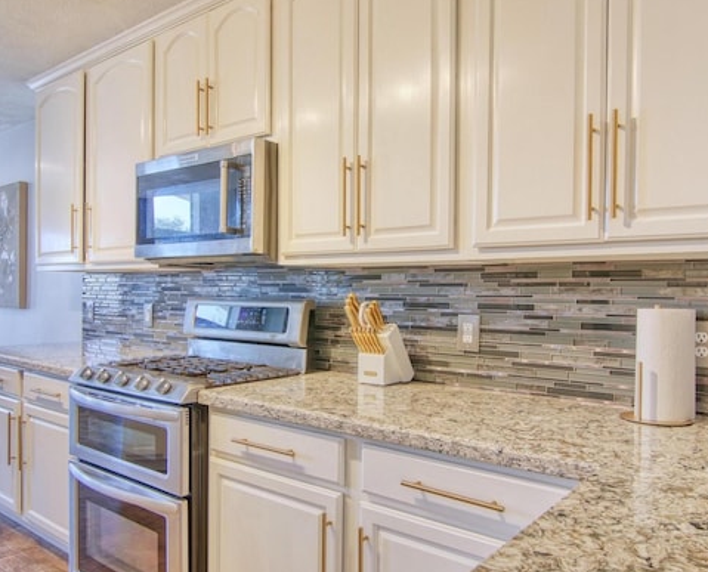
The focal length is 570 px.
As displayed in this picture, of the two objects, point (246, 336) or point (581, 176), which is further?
point (246, 336)

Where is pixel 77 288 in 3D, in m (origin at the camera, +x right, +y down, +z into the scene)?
(-1.79, 0.02, 3.80)

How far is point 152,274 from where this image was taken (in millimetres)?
3100

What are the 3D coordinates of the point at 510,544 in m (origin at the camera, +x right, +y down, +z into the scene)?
(0.19, 0.32, 0.69)

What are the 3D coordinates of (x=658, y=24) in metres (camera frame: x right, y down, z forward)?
(0.69, -0.59, 1.29)

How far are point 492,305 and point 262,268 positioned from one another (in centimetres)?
110

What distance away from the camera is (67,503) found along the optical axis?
2445 millimetres

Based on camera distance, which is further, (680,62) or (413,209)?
(413,209)

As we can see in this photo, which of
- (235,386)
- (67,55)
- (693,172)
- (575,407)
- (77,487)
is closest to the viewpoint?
(693,172)

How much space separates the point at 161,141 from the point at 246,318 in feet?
2.73

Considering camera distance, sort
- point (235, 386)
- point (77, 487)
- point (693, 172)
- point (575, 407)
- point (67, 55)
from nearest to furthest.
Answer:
1. point (693, 172)
2. point (575, 407)
3. point (235, 386)
4. point (77, 487)
5. point (67, 55)

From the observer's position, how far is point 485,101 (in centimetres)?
156

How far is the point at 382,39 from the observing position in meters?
1.77

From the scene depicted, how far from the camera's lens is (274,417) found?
161 centimetres

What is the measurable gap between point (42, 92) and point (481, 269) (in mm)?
2645

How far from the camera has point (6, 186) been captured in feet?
14.0

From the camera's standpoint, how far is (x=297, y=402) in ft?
5.34

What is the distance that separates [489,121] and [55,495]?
7.73 ft

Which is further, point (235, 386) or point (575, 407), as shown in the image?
point (235, 386)

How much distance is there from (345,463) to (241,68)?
149cm

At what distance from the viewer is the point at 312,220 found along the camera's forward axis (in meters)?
1.95

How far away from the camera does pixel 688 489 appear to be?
2.94 ft

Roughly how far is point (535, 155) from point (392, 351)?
2.55 feet
